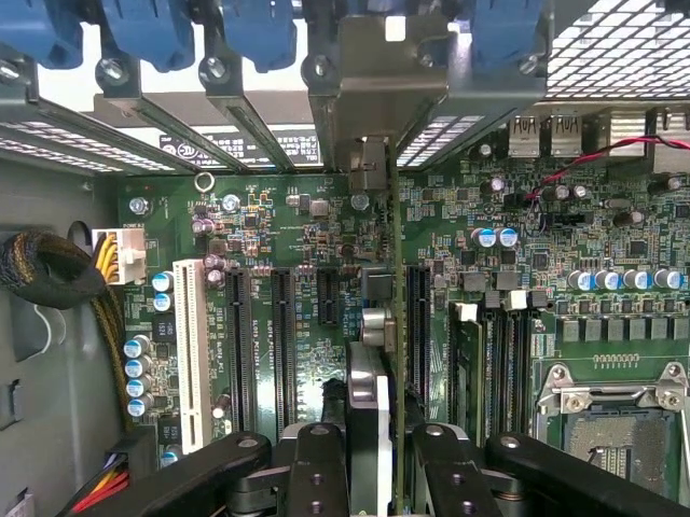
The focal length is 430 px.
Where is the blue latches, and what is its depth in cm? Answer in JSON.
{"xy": [259, 33], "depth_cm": 7.2}
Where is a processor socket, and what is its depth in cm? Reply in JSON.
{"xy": [615, 421], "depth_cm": 20.0}
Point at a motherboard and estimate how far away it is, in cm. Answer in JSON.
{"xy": [303, 268], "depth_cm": 19.4}
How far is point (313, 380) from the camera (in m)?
0.198
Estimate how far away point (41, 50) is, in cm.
7.3
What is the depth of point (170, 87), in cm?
8.5
